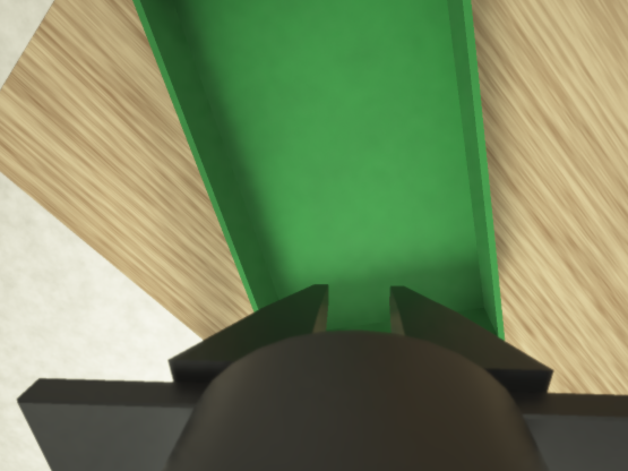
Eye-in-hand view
For the hand to aim right at the tray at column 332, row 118, up or down according to its camera? Return JSON. -> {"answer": "up"}
to point at the surface at column 175, row 6 how must the gripper move in left right and up down
Measure in inches. Return JSON. Positive means right and down. -> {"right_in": -5.1, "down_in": -4.6}
The tray, left of the hand or right of it? Return JSON. -> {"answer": "left"}
fingertips to the surface at column 355, row 148 under 15 inches? Return JSON. -> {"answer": true}
In gripper-forward terms, how far away is the tray from the tips? Measure in inches. Return JSON. -> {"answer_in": 6.3}
